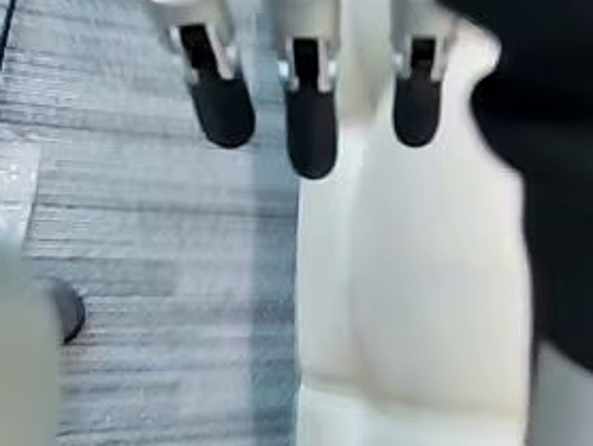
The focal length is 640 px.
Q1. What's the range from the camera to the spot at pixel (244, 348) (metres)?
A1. Around 0.639 m.

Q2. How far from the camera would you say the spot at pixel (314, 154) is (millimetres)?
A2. Around 182 mm.

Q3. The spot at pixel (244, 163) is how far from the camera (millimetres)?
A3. Around 661 mm.

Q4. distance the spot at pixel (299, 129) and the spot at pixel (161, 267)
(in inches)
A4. Around 18.7 in.

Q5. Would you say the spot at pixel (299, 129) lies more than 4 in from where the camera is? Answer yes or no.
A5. Yes.

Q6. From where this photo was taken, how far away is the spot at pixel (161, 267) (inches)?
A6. Around 24.7 in.

